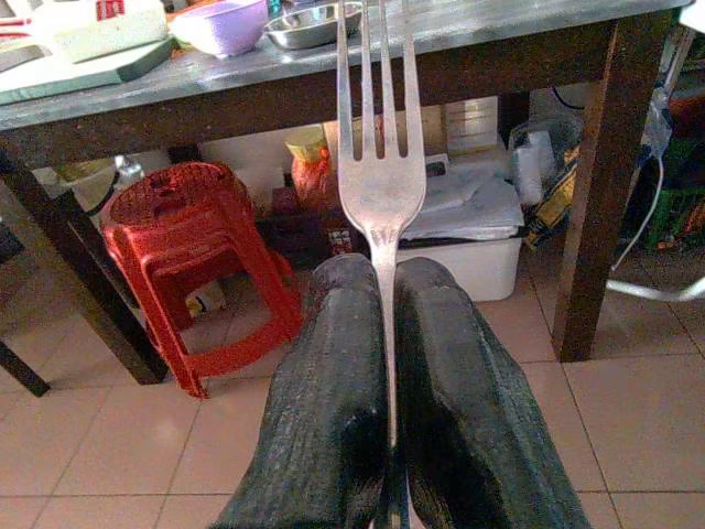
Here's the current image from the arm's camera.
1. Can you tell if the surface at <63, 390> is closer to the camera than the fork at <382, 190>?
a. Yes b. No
b. No
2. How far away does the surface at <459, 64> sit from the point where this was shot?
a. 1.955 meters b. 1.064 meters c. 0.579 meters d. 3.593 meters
c. 0.579 meters
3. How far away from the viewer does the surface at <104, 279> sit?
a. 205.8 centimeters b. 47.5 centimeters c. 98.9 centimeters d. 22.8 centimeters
c. 98.9 centimeters
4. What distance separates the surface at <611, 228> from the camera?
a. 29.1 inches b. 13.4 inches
a. 29.1 inches
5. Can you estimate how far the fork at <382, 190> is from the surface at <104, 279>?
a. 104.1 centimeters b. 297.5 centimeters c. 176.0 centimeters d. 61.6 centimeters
a. 104.1 centimeters
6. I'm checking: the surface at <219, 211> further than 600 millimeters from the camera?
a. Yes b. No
a. Yes
